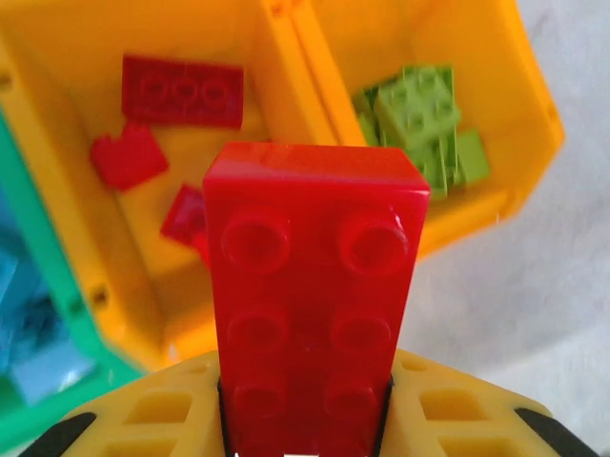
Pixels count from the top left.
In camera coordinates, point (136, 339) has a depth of 15.3 cm.
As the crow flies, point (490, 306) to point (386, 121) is 17.0 cm.
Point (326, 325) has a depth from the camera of 6.4 cm.
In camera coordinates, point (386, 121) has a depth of 19.6 cm.
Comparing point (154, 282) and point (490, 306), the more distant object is point (490, 306).
